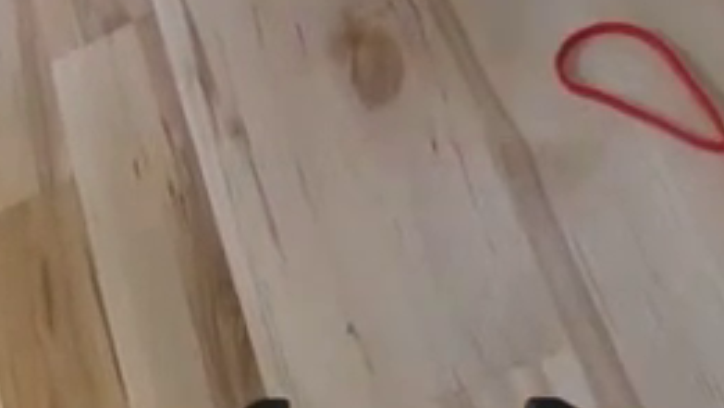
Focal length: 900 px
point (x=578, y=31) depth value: 11.0 in
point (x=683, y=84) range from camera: 10.4 in
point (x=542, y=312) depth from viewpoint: 10.0 in
